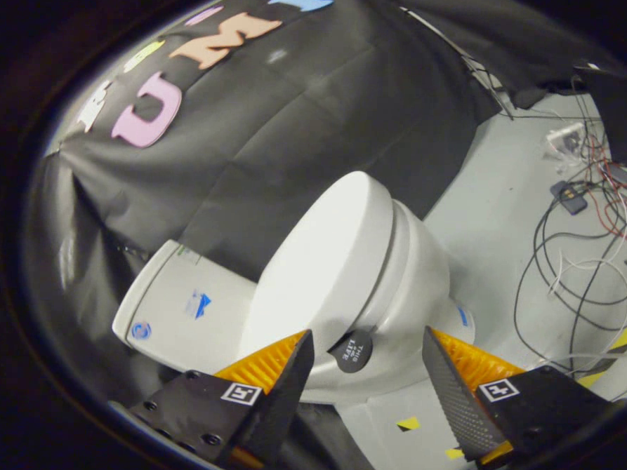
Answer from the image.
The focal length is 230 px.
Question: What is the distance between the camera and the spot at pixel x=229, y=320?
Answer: Approx. 474 mm.

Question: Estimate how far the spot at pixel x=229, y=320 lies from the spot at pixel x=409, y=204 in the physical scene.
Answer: Approx. 716 mm.

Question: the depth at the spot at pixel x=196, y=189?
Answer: Approx. 699 mm.

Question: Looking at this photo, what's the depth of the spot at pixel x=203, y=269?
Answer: Approx. 546 mm.

